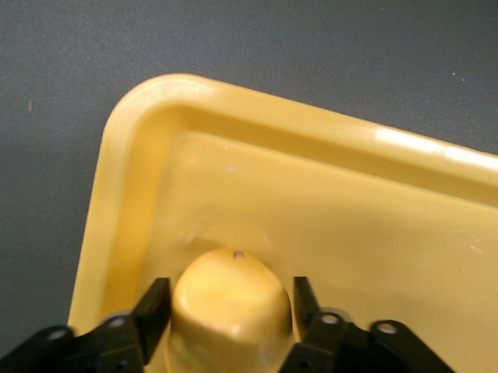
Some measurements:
(1) Robot: what's my move to the mustard-yellow tray at pixel (x=381, y=213) in my own frame, on all axes? Report lengths in inches.
Solution: right by 3.4, up by 1.9, forward by 0.5
